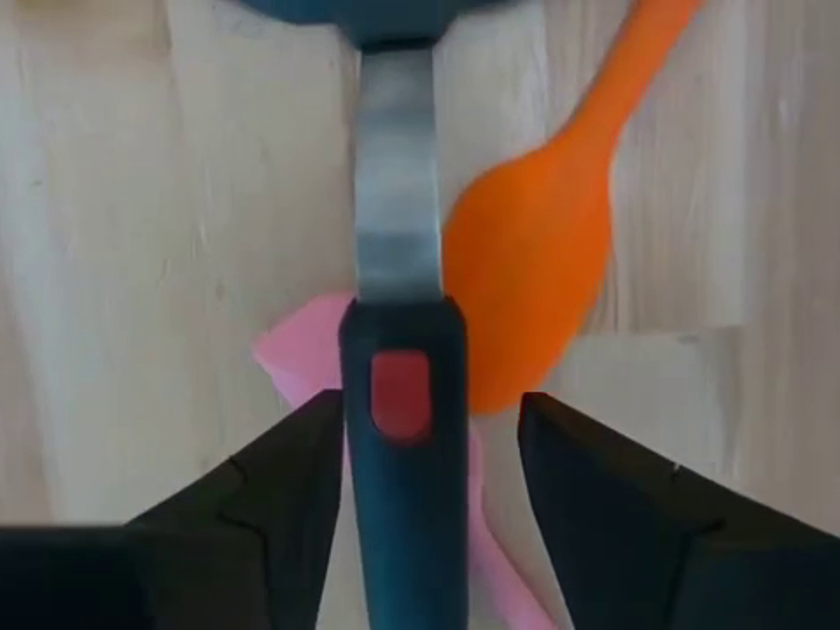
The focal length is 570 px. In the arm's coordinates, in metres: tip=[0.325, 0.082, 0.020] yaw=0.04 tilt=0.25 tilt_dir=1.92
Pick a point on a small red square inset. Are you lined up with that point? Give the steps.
Small red square inset: at (401, 394)
Where the gripper would land: (434, 408)
Gap right in the picture ≈ -0.006 m
Gap up in the picture ≈ 0.002 m
Picture right, in the arm's axes = (cos(yaw), sin(yaw)) = (cos(0.04), sin(0.04)) = (0.999, 0.040)
Picture up, in the arm's axes = (-sin(yaw), cos(yaw)) = (-0.040, 0.999)
Move = gap right × picture right + gap up × picture up = -0.006 × (0.999, 0.040) + 0.002 × (-0.040, 0.999) = (-0.006, 0.002) m
New position = tip + move = (0.325, 0.082) + (-0.006, 0.002) = (0.319, 0.084) m
Length of the move = √((-0.006)² + 0.002²) = 0.006 m
Lined up (within 0.02 m)? 0.006 < 0.02, so yes
